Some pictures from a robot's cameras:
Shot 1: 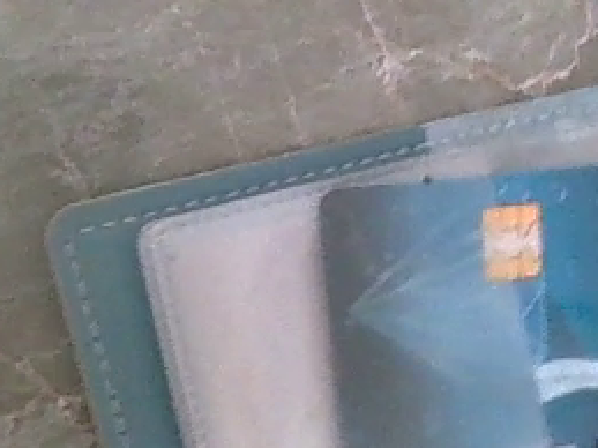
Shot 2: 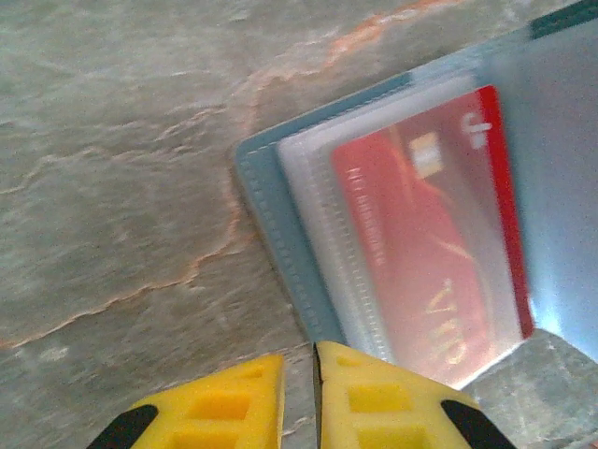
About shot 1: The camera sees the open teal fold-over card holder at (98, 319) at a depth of 13 centimetres.
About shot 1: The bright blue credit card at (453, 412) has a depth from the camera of 14 centimetres.
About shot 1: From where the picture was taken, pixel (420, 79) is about 14 centimetres away.
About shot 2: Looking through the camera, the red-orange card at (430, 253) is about 10 centimetres away.
